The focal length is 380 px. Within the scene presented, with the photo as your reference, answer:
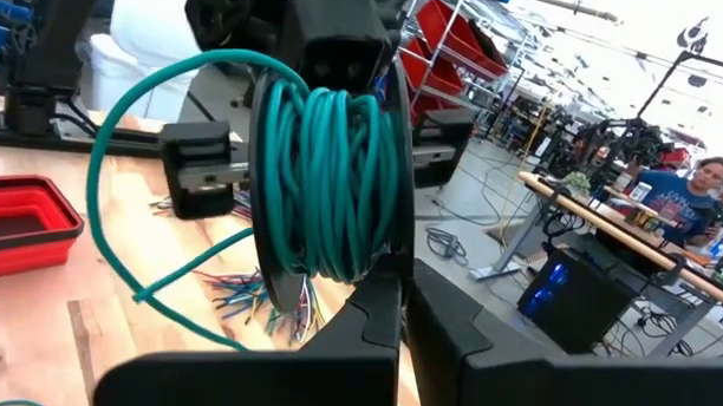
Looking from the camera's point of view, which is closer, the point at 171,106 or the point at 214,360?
the point at 214,360

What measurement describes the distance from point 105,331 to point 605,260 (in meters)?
2.462

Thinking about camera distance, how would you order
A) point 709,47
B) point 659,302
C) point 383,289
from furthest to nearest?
point 709,47 → point 659,302 → point 383,289

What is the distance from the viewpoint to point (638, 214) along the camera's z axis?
83.11 inches

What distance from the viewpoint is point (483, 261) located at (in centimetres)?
286.5

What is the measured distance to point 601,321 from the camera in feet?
6.927

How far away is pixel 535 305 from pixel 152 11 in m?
2.543

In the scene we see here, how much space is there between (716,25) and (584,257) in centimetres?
319.4

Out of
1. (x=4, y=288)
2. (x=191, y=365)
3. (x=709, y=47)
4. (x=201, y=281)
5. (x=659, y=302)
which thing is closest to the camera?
(x=191, y=365)

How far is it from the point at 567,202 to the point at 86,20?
2212mm

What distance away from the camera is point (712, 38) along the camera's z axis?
11.961 feet

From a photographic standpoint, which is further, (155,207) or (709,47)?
(709,47)

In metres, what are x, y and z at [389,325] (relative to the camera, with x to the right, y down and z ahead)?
(0.005, 0.021, 0.066)

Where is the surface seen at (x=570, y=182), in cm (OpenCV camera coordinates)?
(122.5, -12.1, 222.1)

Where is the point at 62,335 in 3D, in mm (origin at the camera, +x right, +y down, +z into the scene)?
(-277, 123, 353)

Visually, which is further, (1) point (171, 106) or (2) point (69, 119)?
(1) point (171, 106)

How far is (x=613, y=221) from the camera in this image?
6.782 feet

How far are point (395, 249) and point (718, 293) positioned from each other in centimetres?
229.3

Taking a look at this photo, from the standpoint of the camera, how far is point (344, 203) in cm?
10.1

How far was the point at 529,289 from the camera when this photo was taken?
2419 millimetres

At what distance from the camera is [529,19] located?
475.8 centimetres

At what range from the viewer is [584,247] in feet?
7.579

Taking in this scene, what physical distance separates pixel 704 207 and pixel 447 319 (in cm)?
274.3
